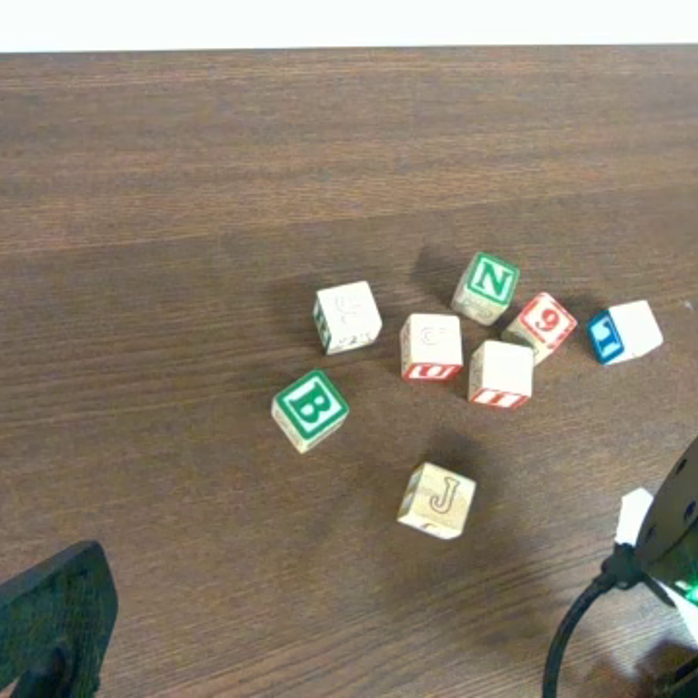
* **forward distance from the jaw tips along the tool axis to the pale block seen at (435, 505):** 192 millimeters
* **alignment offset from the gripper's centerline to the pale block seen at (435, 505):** 5 millimeters to the right, 147 millimeters down
